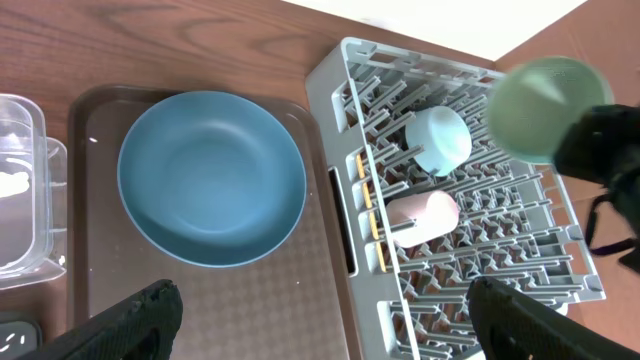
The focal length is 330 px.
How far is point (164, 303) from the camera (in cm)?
8.7
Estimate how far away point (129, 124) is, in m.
0.37
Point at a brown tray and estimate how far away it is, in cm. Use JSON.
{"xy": [270, 306], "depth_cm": 38.8}
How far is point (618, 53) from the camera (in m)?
0.65
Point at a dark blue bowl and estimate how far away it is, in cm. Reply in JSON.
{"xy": [212, 179], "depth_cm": 39.6}
